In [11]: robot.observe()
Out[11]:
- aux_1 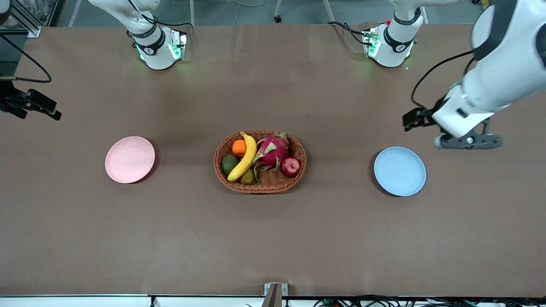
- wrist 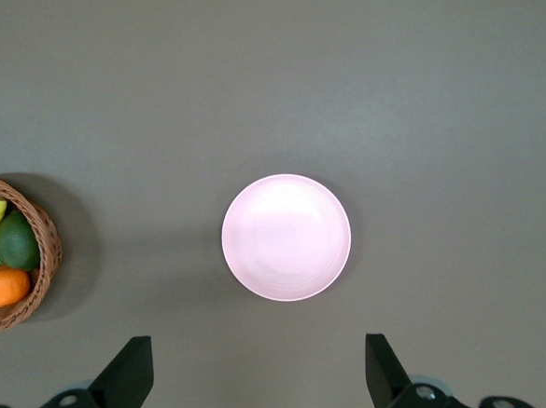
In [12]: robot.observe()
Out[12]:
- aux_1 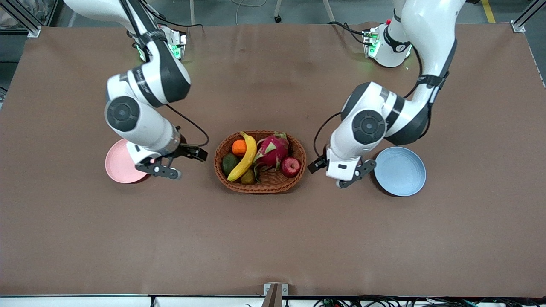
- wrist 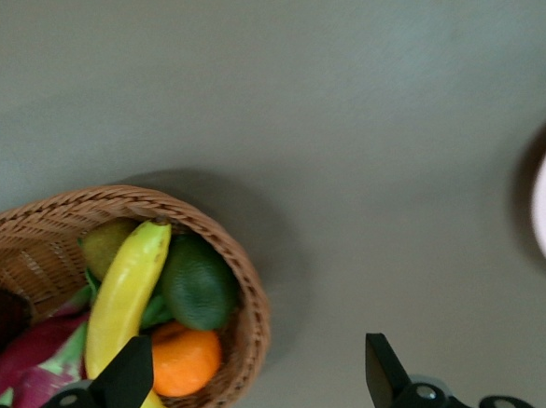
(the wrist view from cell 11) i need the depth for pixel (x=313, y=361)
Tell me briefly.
From where the picture was taken, pixel (x=313, y=361) is about 59.0 cm away.

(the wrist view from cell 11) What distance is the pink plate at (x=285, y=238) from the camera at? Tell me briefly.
The camera sees the pink plate at (x=285, y=238) at a depth of 56.9 cm.

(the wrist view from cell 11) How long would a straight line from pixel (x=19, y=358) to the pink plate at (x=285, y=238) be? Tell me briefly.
Pixel (x=19, y=358) and the pink plate at (x=285, y=238) are 51.0 cm apart.

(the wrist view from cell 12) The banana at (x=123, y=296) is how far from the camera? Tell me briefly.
The estimated depth of the banana at (x=123, y=296) from the camera is 28.2 cm.

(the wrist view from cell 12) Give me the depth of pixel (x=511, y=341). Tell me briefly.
Pixel (x=511, y=341) lies at roughly 36.8 cm from the camera.

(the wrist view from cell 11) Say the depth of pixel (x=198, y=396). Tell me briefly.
Looking through the camera, pixel (x=198, y=396) is about 61.0 cm away.

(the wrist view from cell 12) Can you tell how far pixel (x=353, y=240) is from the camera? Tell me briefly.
The distance between the lens and pixel (x=353, y=240) is 35.5 cm.

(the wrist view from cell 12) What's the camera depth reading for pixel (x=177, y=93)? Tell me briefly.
Pixel (x=177, y=93) sits 33.5 cm from the camera.

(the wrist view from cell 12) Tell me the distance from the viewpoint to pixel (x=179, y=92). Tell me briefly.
The z-distance from the camera to pixel (x=179, y=92) is 33.5 cm.

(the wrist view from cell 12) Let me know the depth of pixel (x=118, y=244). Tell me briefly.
From the lens, pixel (x=118, y=244) is about 30.8 cm away.

